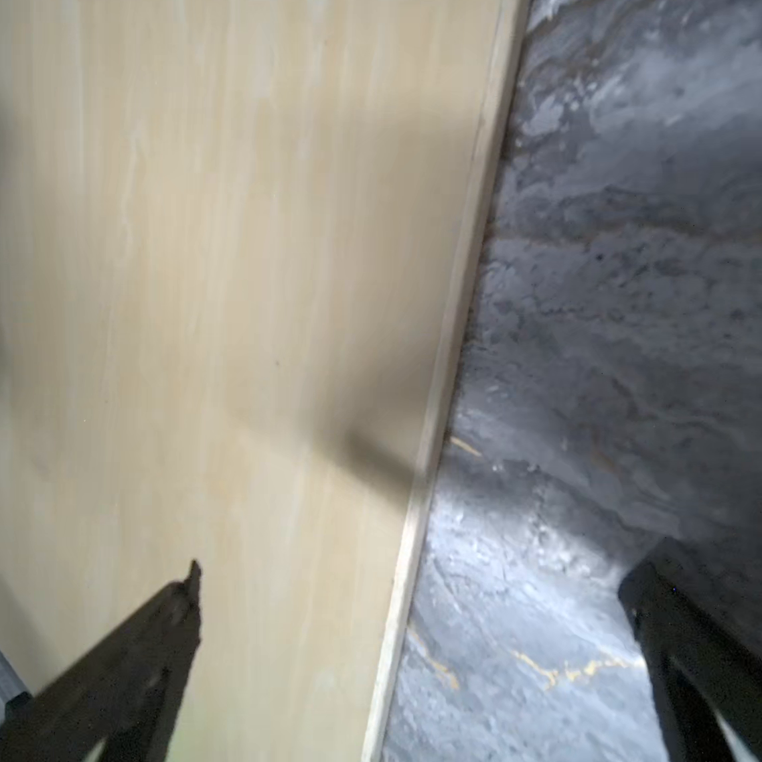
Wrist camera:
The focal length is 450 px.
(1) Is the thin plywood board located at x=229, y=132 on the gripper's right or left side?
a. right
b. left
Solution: b. left
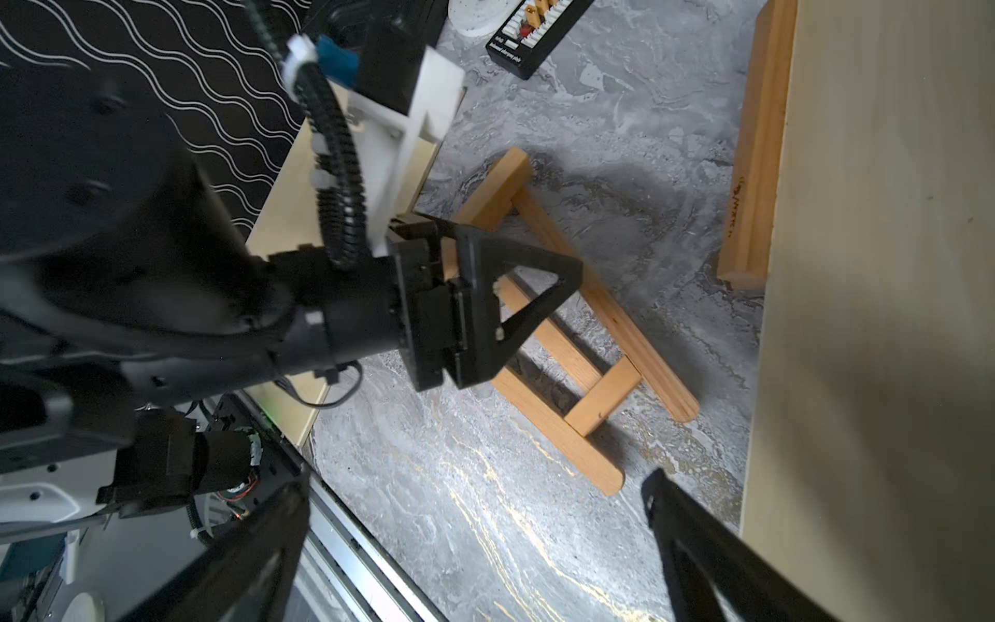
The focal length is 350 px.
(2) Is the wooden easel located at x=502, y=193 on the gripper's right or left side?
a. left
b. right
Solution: b. right
